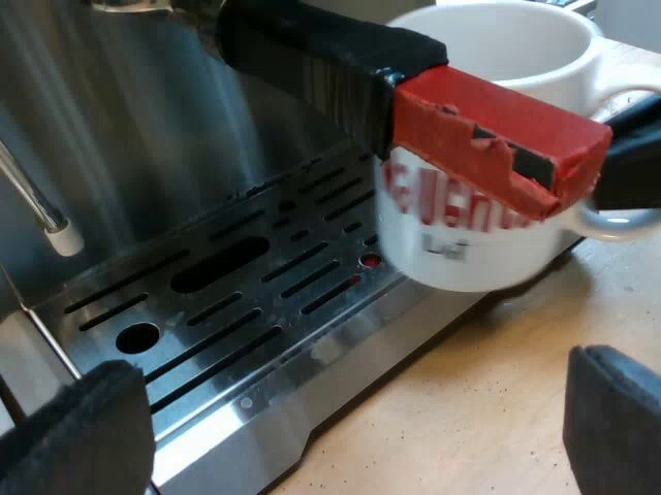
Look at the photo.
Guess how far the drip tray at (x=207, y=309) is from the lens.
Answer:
29.5 centimetres
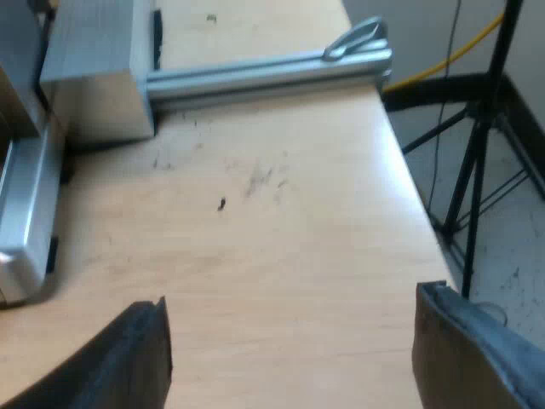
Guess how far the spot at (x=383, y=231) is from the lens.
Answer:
41.1 centimetres
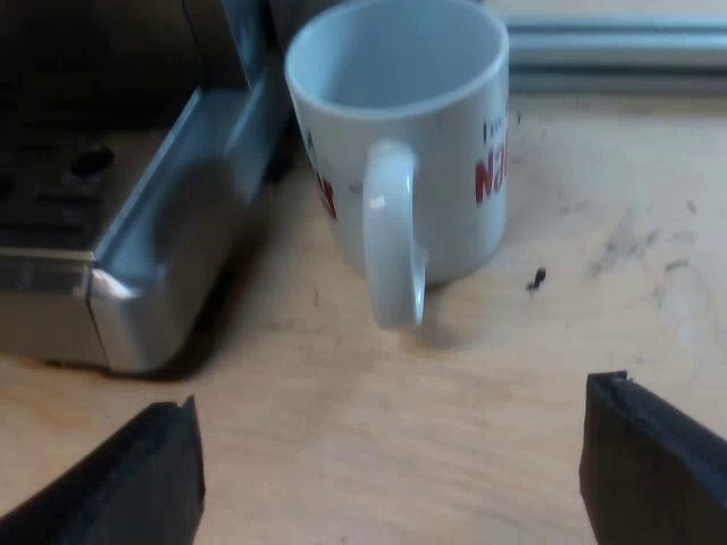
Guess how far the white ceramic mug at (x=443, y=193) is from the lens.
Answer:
25.8 centimetres
